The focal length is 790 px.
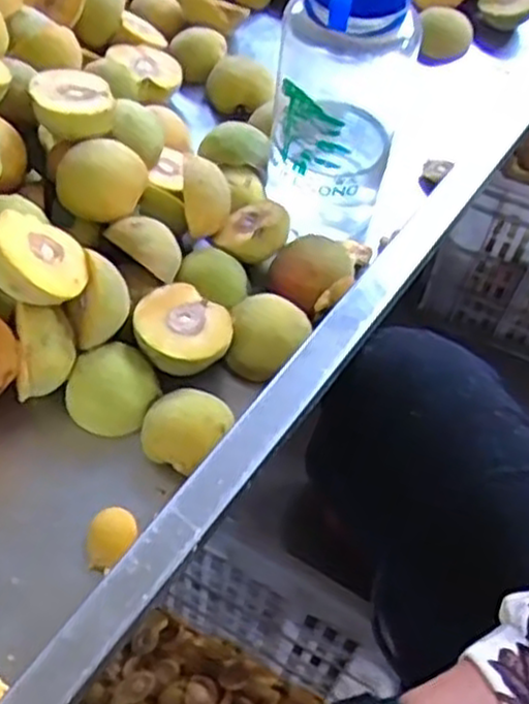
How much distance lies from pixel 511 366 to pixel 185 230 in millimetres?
667

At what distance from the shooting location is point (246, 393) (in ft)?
1.82

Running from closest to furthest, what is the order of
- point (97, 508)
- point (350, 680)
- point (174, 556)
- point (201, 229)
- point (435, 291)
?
point (174, 556), point (97, 508), point (201, 229), point (350, 680), point (435, 291)

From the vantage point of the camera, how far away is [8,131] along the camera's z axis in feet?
1.79

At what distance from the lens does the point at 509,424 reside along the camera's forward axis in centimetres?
49.6

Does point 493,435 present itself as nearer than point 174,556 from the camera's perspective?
No

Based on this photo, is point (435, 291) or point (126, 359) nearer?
point (126, 359)

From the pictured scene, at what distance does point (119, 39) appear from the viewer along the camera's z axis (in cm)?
71.0

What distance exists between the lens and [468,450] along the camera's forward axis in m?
0.48

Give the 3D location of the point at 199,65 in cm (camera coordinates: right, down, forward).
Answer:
(-6.0, -26.8, 72.8)

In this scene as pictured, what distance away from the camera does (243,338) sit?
0.54 m

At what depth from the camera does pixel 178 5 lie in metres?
0.78

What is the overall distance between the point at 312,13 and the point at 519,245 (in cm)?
53.2

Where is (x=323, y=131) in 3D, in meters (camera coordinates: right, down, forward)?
(0.041, -0.151, 0.536)

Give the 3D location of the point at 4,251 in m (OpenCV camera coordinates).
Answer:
(-0.148, -0.057, 0.444)

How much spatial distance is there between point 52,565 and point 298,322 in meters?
0.22

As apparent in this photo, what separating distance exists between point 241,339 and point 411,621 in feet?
0.70

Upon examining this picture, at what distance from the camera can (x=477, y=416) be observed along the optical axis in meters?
0.49

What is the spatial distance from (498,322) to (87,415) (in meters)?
0.72

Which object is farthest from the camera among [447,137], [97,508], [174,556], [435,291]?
[435,291]

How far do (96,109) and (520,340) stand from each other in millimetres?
727

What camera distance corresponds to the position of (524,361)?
3.601 ft

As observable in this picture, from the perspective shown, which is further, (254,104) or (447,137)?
(447,137)
